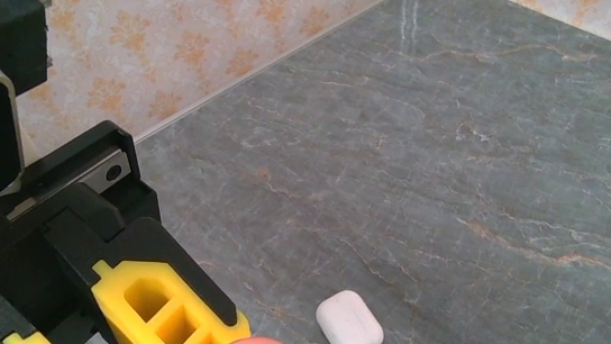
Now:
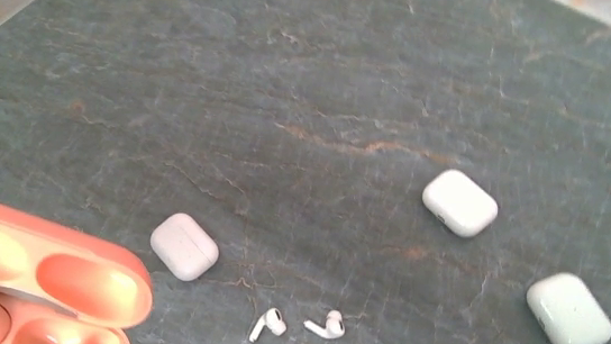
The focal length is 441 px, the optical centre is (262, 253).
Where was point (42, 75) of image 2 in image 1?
[238, 144]
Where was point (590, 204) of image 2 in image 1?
out of view
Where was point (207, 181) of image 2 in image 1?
[378, 263]
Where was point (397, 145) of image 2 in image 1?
[597, 261]
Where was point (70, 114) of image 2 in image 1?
[257, 180]
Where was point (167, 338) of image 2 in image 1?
out of view
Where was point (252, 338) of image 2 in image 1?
out of view
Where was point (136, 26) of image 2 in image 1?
[328, 110]
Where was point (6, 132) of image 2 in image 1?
[199, 188]
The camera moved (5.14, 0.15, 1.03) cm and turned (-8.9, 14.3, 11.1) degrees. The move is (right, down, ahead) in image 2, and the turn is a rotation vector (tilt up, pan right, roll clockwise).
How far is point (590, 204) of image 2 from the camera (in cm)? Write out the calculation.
Match in image 1: out of view, so can't triangulate
Estimated depth ≈ 38.5 cm
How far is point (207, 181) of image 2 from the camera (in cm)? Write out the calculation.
Match in image 1: (378, 263)
Lens distortion: small
Without the rotation = (378, 263) rotated by (8.9, -14.3, -11.1) degrees = (260, 183)
Parallax in x = 260 - 207 = 53 px
Pixels from centre = 260 - 262 = -2 px
Depth = (focal length * move right - pixels from centre * move ahead) / parallax = (441 * 5.14 - (-2) * 1.03) / 53 = (2266.74 - (-2.06)) / 53 = 2268.8 / 53 = 42.8 cm
